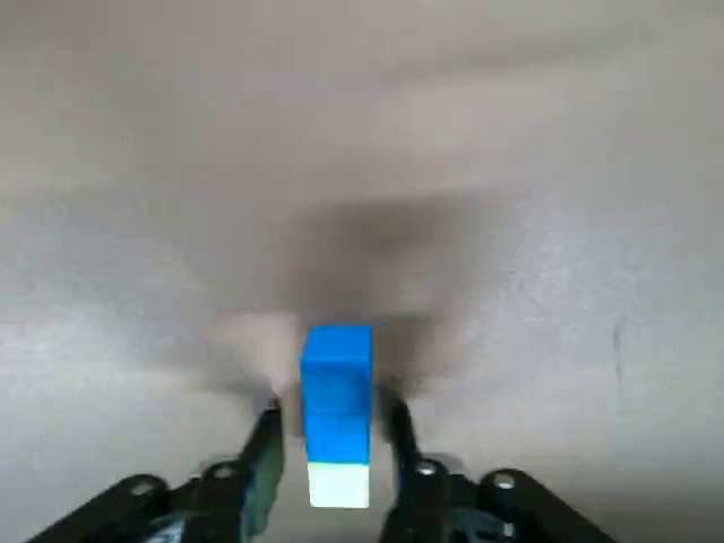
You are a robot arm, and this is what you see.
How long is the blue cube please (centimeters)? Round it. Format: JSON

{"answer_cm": 6}

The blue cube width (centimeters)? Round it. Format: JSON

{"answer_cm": 2}

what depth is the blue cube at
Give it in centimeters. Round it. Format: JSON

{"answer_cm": 12}

